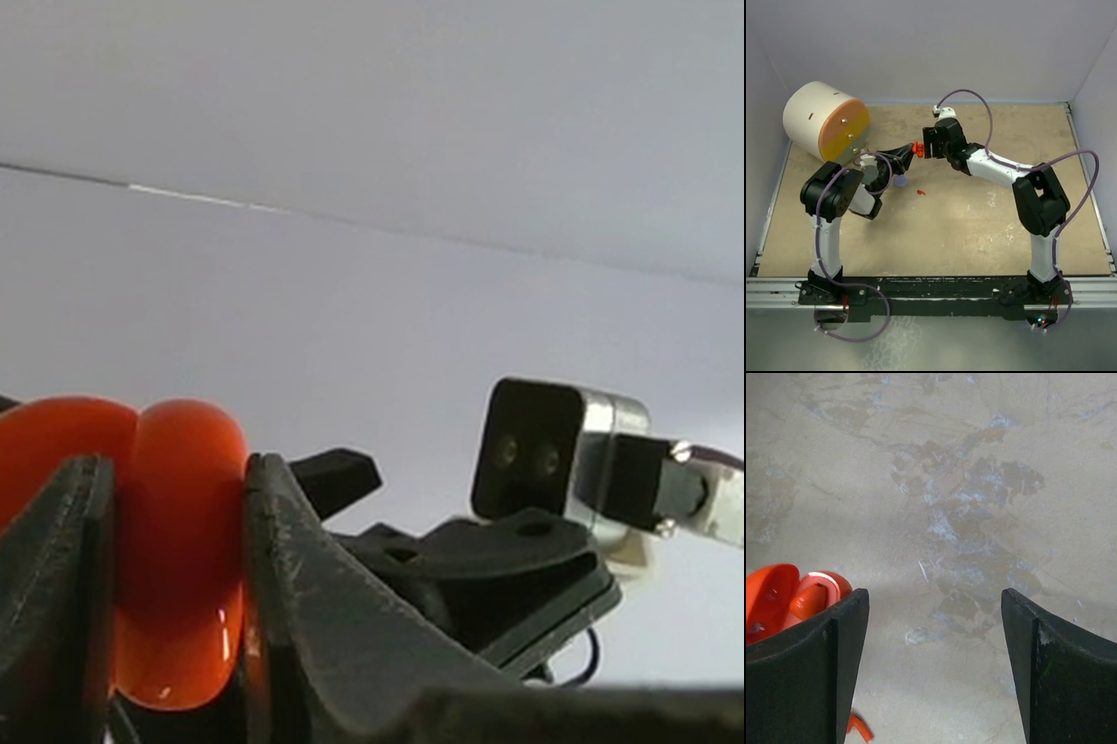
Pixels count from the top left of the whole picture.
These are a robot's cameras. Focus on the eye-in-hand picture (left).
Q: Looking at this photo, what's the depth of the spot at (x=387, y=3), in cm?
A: Approx. 59.8 centimetres.
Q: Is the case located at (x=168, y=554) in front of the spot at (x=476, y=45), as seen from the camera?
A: Yep.
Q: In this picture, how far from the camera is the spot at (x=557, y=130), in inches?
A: Approx. 29.7 inches.
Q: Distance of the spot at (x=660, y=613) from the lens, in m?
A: Approx. 0.974 metres.
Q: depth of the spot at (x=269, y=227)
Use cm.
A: Approx. 89.7 centimetres.
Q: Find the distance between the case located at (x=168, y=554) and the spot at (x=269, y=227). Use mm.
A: Approx. 776 millimetres.
